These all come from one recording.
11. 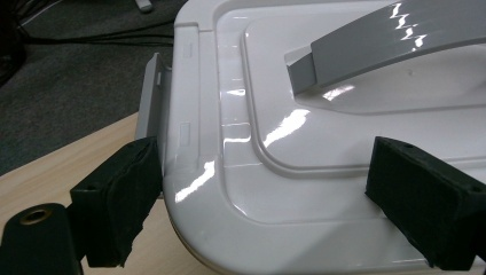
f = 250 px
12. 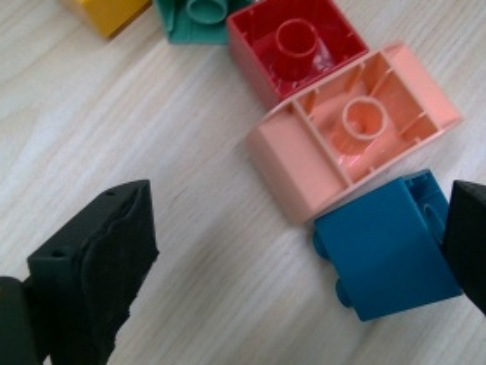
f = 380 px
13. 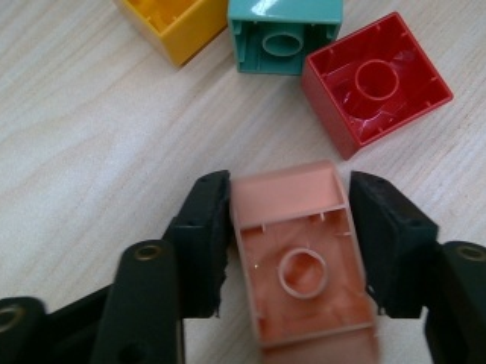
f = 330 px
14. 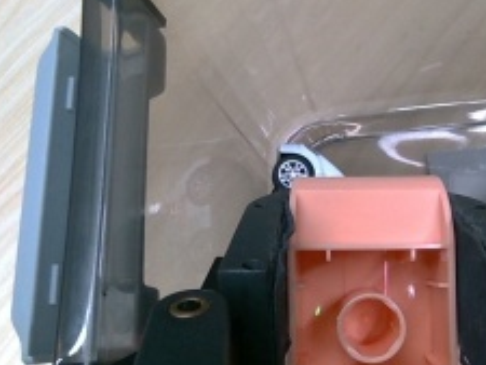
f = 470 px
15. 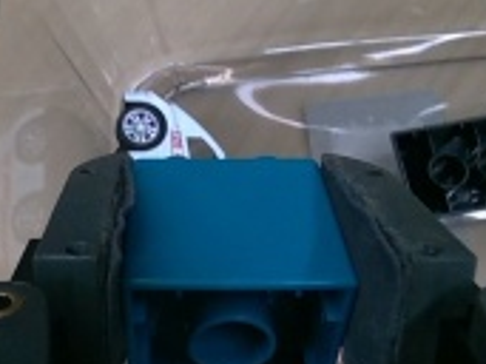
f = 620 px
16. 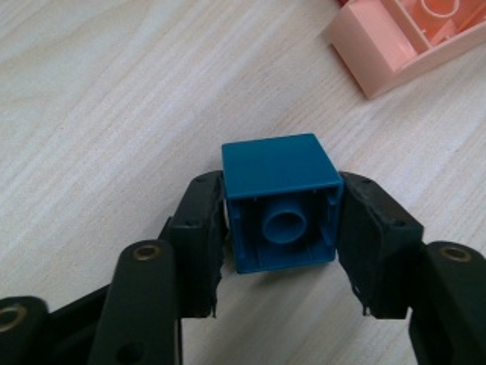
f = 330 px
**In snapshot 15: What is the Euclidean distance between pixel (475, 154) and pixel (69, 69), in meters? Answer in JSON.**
{"result_m": 0.140}

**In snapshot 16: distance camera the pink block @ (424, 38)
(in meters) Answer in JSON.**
{"result_m": 0.105}

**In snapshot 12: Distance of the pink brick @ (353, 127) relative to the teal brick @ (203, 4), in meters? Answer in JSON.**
{"result_m": 0.062}

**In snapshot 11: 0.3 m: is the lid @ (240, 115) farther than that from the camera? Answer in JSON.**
{"result": false}

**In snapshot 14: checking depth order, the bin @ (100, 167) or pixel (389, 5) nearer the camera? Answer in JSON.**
{"result": "bin @ (100, 167)"}

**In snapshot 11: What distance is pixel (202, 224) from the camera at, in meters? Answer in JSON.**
{"result_m": 0.085}

